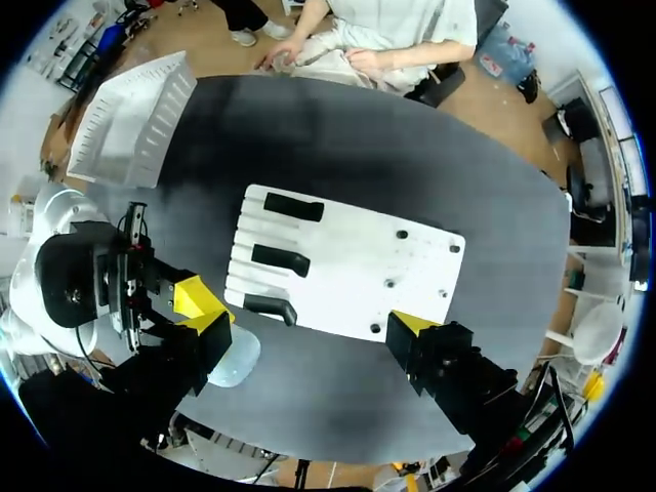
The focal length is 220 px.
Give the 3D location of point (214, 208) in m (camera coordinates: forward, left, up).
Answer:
(0.272, 0.139, 0.042)

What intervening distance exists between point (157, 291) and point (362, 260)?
21.3 centimetres

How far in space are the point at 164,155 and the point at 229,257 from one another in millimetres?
215

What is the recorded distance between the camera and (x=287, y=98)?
0.875ft

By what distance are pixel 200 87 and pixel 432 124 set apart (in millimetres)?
392

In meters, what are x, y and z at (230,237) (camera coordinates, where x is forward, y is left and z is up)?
(0.270, 0.113, 0.002)

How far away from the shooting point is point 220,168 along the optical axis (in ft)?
0.89

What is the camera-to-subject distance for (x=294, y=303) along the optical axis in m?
0.26

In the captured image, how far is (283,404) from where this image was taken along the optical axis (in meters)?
0.27

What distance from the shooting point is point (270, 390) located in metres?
0.27

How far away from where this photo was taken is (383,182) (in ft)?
0.85

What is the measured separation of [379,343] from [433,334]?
0.22m

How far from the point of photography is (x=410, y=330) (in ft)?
0.27

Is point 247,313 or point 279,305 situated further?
point 247,313

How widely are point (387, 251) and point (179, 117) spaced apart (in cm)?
39.4

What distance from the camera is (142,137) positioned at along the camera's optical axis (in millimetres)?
211

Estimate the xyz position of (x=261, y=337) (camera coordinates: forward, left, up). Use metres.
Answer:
(0.267, 0.074, -0.134)

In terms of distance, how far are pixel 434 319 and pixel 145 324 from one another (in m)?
0.32

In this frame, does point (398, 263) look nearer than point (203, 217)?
Yes

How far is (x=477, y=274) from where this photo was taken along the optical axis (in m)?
0.25

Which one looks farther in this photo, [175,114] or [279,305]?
[175,114]
